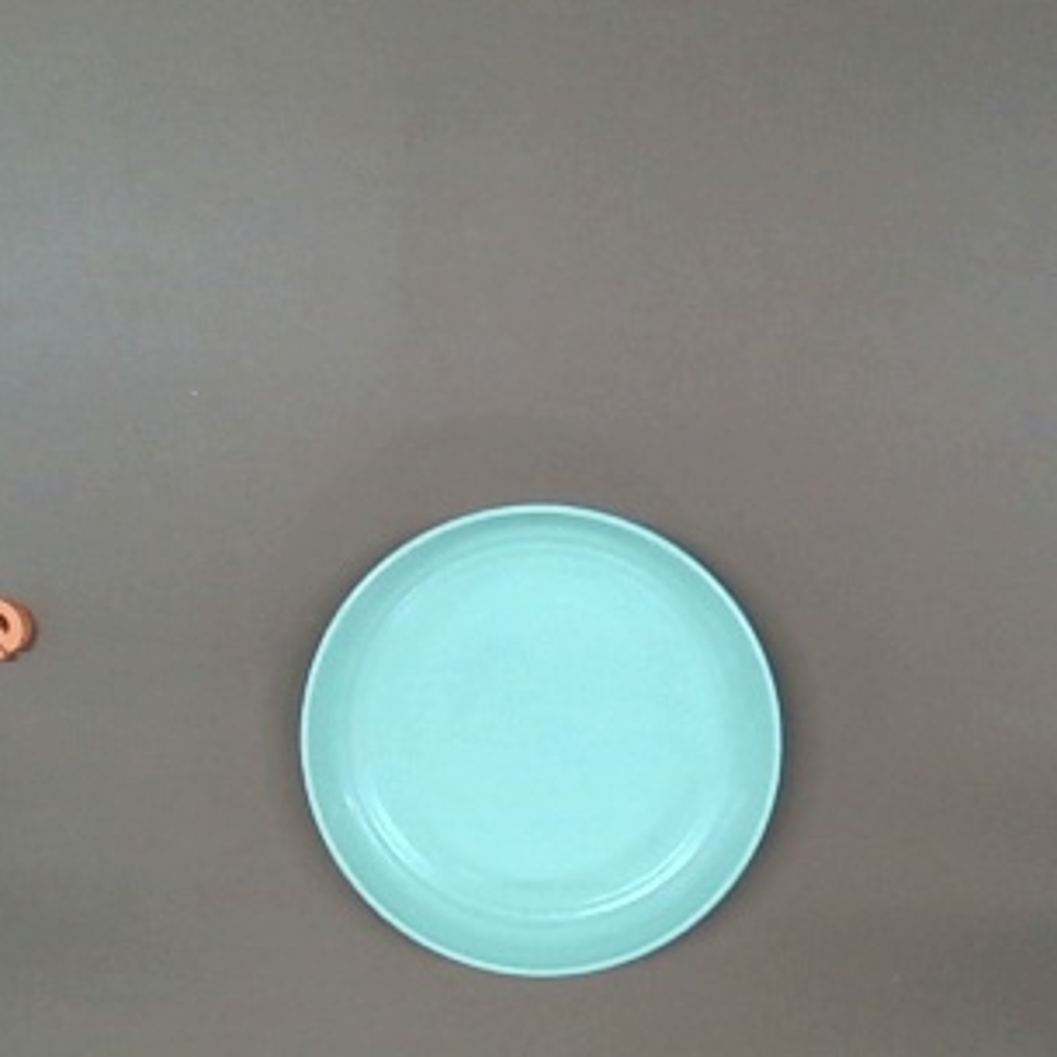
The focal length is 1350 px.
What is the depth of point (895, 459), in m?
0.557
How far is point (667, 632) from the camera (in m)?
0.563
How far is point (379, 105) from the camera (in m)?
0.547
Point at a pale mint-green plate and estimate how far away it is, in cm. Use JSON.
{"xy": [542, 698], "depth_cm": 57.0}
